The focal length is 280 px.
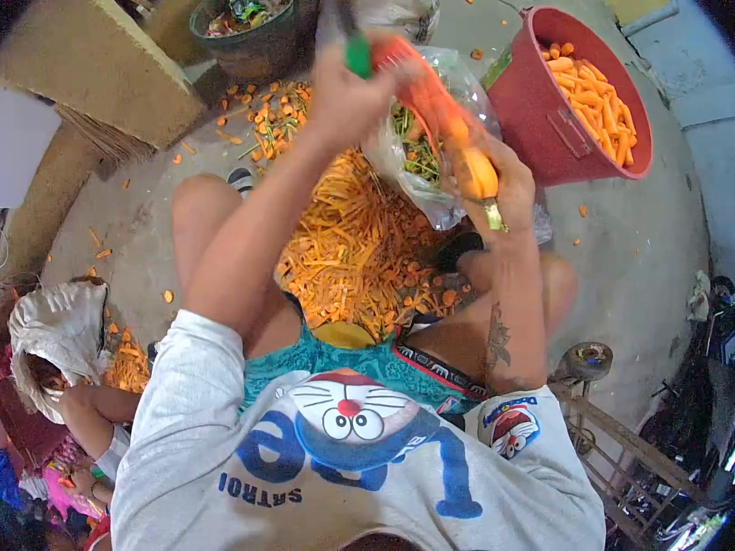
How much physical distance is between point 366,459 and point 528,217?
27.5 centimetres

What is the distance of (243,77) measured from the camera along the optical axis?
2.321ft

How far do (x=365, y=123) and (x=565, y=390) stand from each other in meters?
1.142

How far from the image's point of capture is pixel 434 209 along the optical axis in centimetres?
55.1

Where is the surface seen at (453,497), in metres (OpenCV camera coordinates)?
(0.073, 0.184, 0.173)

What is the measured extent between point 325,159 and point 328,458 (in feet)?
0.902

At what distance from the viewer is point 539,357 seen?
290 mm

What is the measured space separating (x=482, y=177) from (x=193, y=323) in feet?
0.985

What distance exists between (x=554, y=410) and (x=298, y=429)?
30.8cm

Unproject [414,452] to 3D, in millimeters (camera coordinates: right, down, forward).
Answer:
(45, 166, 225)

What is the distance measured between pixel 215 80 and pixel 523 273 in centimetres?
104.6

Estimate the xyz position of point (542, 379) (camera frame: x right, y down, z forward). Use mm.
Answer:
(228, 134, 297)

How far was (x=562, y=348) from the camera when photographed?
3.211 ft

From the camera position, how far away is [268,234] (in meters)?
0.246

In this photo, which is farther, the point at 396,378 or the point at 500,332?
the point at 396,378

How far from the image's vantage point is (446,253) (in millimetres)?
858

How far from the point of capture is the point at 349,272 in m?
0.820

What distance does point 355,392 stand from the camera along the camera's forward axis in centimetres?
29.3

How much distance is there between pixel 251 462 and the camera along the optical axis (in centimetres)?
16.9
